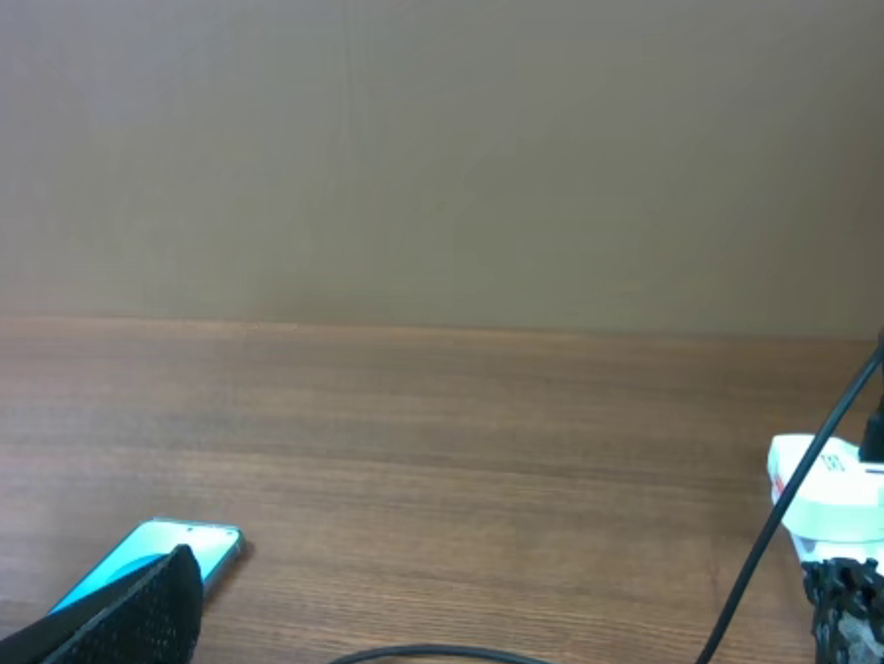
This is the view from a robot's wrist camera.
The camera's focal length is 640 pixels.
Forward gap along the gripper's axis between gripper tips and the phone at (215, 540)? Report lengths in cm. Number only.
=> 20.8
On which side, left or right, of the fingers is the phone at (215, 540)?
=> left
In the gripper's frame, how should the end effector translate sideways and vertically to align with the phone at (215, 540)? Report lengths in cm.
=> left by 16.7 / down by 17.3
